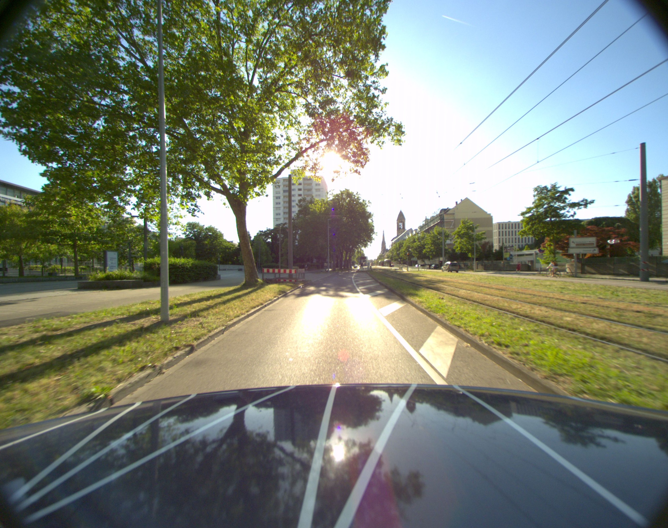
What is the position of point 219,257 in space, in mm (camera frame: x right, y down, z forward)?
(-34974, -2768, 71131)

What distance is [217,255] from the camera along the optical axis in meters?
70.5

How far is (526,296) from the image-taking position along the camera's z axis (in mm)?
9671

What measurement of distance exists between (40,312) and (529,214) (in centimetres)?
3852

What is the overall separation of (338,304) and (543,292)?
33.3 feet

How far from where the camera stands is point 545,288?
12.7 metres

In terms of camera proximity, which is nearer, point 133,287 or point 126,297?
point 126,297

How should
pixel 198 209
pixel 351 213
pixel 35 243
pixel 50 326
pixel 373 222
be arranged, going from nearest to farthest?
1. pixel 50 326
2. pixel 198 209
3. pixel 35 243
4. pixel 351 213
5. pixel 373 222

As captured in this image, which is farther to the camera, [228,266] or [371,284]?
[228,266]

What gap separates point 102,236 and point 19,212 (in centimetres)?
659

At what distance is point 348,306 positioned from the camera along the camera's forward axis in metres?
8.97

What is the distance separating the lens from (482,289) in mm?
12255

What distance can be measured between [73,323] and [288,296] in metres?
7.47

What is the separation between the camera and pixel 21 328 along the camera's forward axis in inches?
200

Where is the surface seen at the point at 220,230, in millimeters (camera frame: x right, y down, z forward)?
(-35723, -11069, 72861)

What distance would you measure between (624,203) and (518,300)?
9935cm

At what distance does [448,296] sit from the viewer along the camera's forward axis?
32.8 feet

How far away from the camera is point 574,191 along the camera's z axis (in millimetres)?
24561

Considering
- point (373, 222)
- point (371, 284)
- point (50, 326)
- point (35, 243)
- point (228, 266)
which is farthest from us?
point (228, 266)

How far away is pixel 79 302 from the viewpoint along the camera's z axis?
8.82 m

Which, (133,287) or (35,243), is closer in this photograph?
(133,287)

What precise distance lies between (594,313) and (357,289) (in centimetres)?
965

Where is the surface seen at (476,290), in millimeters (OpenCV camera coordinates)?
(7023, 1206, 11677)
